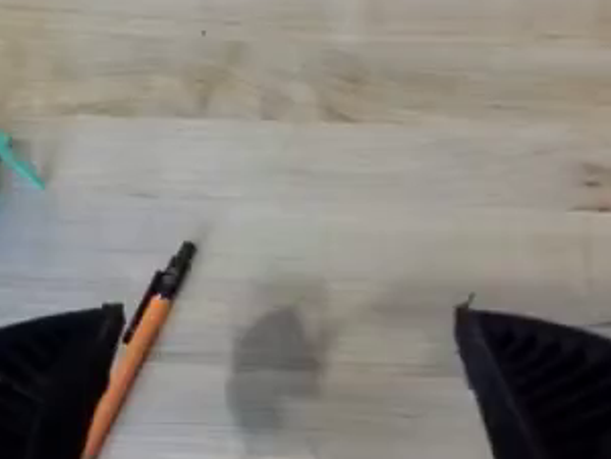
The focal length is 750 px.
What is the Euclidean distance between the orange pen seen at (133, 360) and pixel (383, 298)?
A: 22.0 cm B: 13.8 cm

B

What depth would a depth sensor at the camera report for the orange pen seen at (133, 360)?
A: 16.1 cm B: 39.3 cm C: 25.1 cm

B

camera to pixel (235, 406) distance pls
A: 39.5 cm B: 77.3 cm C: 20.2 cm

A

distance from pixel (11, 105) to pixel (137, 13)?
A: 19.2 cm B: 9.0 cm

B

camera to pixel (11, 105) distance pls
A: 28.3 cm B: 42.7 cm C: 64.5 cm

B

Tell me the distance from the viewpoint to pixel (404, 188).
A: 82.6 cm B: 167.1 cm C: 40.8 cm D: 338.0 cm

C

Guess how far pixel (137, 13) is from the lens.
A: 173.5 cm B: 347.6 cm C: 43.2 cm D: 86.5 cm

C

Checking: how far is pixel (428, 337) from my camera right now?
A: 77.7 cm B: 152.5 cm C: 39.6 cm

C

